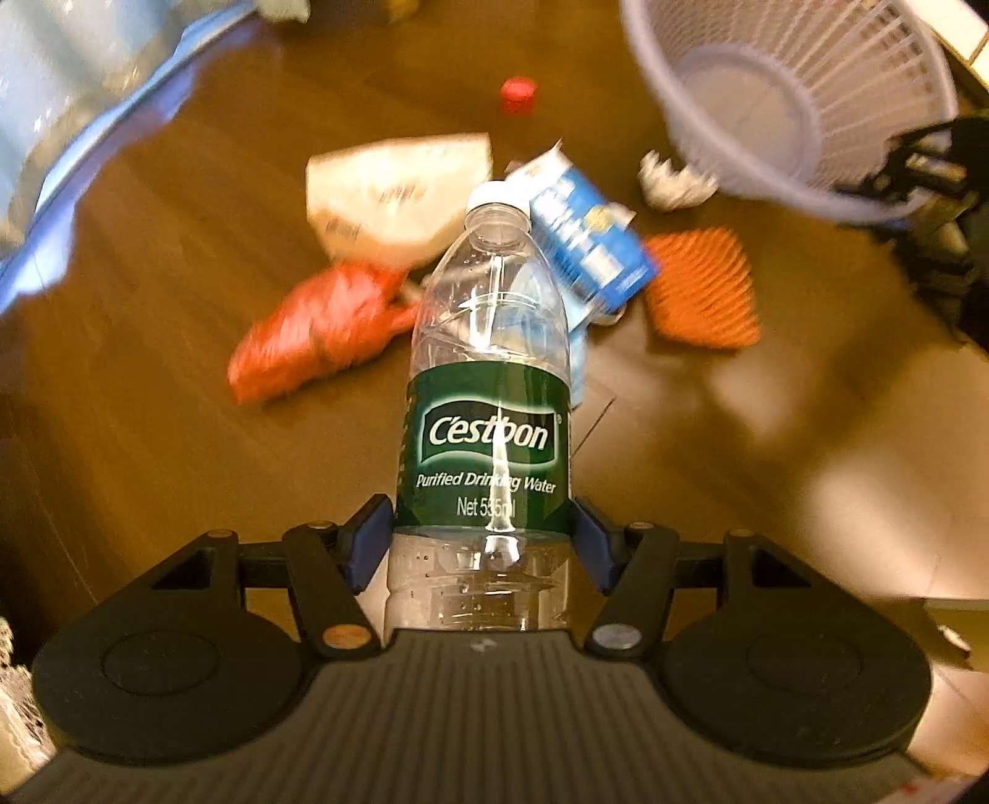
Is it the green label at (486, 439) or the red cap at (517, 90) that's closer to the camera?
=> the green label
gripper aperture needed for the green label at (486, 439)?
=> roughly 4.9 centimetres
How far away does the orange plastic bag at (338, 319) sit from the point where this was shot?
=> roughly 27.8 centimetres
